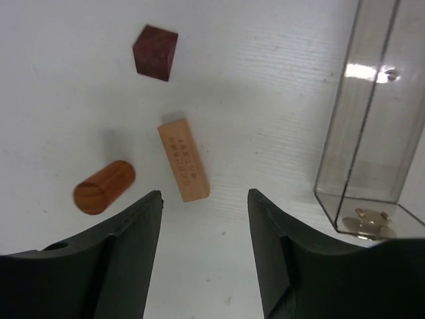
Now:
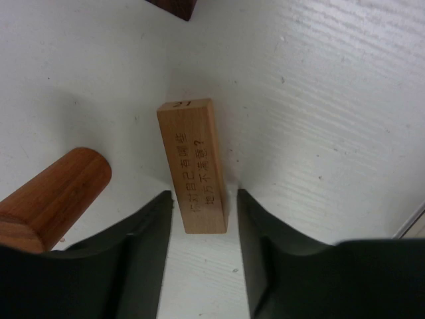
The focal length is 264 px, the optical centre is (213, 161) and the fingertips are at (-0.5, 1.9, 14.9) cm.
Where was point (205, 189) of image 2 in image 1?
[190, 169]
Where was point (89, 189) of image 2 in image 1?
[124, 178]
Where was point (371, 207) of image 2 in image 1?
[291, 166]
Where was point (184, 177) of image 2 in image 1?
[177, 163]
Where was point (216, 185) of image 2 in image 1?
[196, 165]
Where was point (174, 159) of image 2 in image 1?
[170, 152]
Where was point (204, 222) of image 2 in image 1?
[193, 191]
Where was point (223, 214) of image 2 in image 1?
[203, 184]
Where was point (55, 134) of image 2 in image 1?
[101, 155]
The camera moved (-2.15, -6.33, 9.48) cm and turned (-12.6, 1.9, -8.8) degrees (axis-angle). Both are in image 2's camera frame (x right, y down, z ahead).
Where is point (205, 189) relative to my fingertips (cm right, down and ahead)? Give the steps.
Match in image 1: (190, 169)
Lens distortion: small
With the camera's turn undone = (190, 169) rotated by (12.6, -1.9, 8.8) degrees = (184, 106)
Disparity in y = 106 - 189 = -83 px
Pixels from centre = 106 - 161 = -55 px
Depth = (focal length · move down - pixels from centre · move ahead) / disparity = (264 · (-6.33) - (-55) · 9.48) / (-83) = (-1671.12 - (-521.4)) / (-83) = -1149.72 / (-83) = 13.9 cm
Right of the camera = (x - centre x) · depth / focal length = (205 - 213) · 13.9 / 264 = -0.4 cm
Down from the camera = (y - centre y) · depth / focal length = (189 - 161) · 13.9 / 264 = 1.5 cm
From the fingertips = (right, down, depth) - fingertips = (-0.4, 1.5, 13.9) - (-0.5, 1.9, 14.9) = (0.1, -0.4, -1.0) cm
Between the fingers? maybe
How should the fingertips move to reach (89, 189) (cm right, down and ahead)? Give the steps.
Match in image 1: (124, 178)
Lens distortion: small
With the camera's turn undone = (124, 178) rotated by (12.6, -1.9, 8.8) degrees = (116, 105)
Disparity in y = 105 - 189 = -84 px
Pixels from centre = 105 - 161 = -56 px
Depth = (focal length · move down - pixels from centre · move ahead) / disparity = (264 · (-6.33) - (-56) · 9.48) / (-84) = (-1671.12 - (-530.88)) / (-84) = -1140.24 / (-84) = 13.6 cm
Right of the camera = (x - centre x) · depth / focal length = (89 - 213) · 13.6 / 264 = -6.4 cm
Down from the camera = (y - centre y) · depth / focal length = (189 - 161) · 13.6 / 264 = 1.4 cm
From the fingertips = (right, down, depth) - fingertips = (-6.4, 1.4, 13.6) - (-0.5, 1.9, 14.9) = (-5.9, -0.5, -1.3) cm
Between the fingers? no
